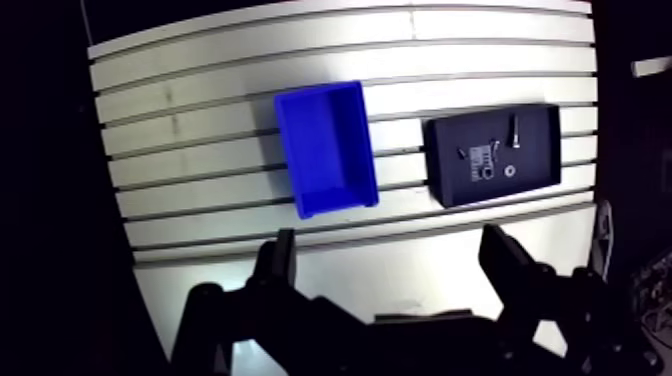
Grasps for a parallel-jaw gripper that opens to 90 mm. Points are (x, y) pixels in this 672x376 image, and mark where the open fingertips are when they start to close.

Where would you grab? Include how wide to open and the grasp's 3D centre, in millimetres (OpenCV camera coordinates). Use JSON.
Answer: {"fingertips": [[341, 161], [387, 151]], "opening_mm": 59, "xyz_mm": [55, -45, 486]}

